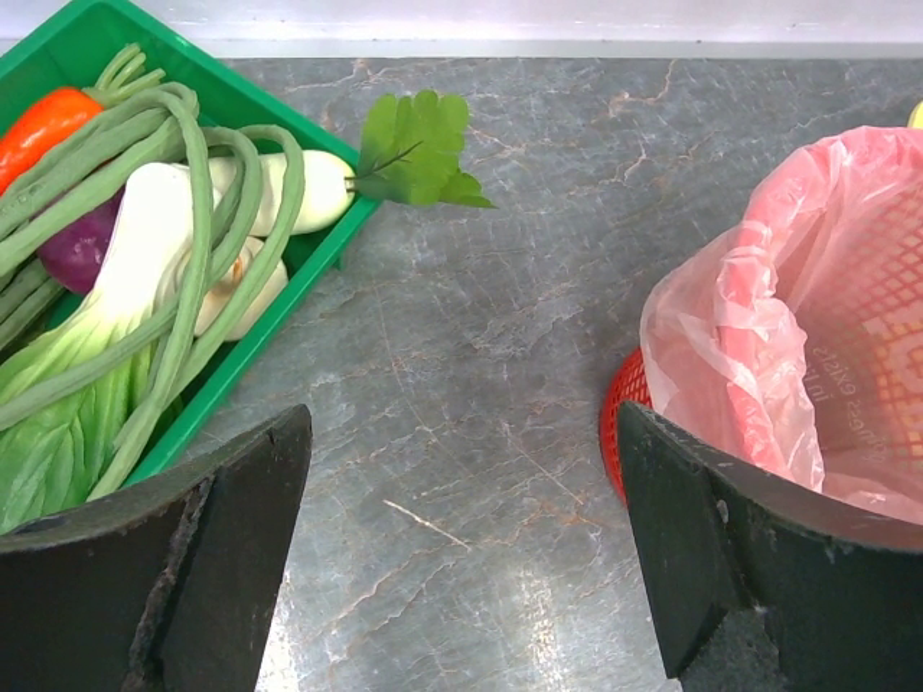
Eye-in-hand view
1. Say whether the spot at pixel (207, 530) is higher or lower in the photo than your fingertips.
Lower
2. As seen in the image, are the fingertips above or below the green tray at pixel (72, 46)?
Below
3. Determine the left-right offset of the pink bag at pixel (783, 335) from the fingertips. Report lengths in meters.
Right by 0.130 m
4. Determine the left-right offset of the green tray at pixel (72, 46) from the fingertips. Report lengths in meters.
Left by 0.266 m
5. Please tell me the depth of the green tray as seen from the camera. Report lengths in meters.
Roughly 0.381 m
